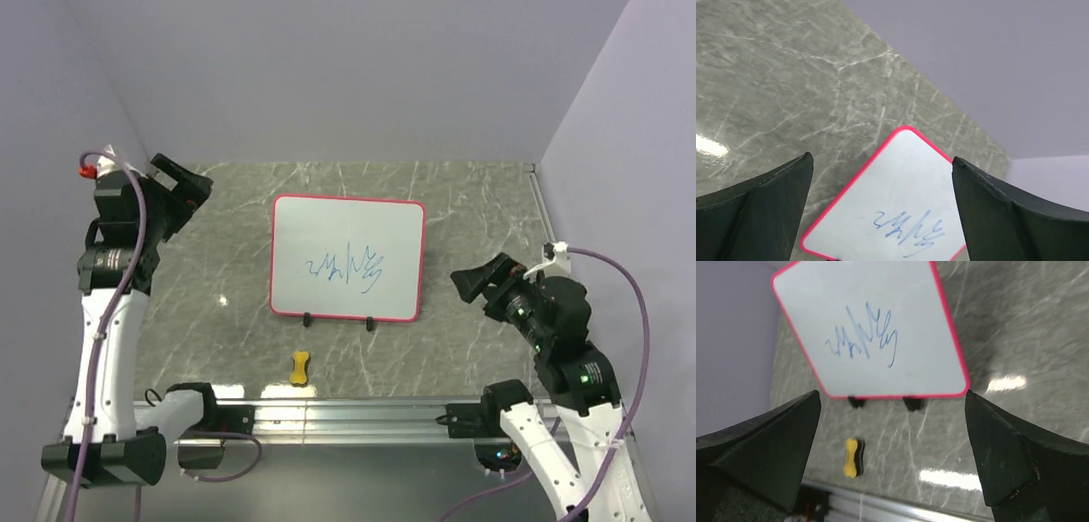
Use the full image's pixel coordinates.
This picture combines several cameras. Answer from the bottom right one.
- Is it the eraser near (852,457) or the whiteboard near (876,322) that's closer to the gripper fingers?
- From the fingertips, the nearer of the eraser near (852,457) and the whiteboard near (876,322) is the whiteboard.
